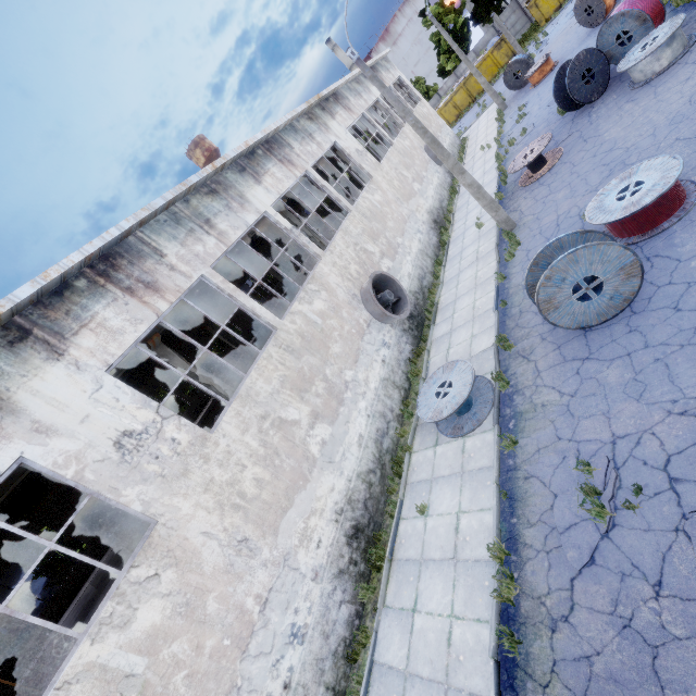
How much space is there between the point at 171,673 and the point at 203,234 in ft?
33.4

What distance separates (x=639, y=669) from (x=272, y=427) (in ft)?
25.2

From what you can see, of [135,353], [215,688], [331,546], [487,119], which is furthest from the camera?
[487,119]

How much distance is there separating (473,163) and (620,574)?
87.6 feet

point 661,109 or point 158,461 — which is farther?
point 661,109

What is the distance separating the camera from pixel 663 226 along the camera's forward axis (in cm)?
834

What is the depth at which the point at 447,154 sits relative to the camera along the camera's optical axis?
13.2 meters

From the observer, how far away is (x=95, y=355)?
24.4 feet

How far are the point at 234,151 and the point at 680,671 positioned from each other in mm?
15645

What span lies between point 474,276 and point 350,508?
33.9ft

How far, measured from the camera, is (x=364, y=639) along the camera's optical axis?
779cm

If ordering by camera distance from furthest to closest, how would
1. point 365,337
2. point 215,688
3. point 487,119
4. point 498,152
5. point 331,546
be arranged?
point 487,119 → point 498,152 → point 365,337 → point 331,546 → point 215,688

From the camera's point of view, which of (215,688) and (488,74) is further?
(488,74)

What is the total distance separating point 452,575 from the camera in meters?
7.25

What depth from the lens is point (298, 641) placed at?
744 cm

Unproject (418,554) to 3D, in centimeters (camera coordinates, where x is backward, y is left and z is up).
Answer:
(-828, -167, -490)

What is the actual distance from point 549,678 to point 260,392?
25.4 ft

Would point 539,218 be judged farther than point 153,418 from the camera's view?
Yes

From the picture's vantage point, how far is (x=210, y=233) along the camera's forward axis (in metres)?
10.6

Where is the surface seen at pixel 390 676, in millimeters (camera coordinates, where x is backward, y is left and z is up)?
(-6988, -863, -6606)

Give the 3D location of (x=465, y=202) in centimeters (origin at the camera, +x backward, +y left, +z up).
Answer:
(-2128, -722, 888)

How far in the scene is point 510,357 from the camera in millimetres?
9867

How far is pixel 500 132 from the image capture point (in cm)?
2409
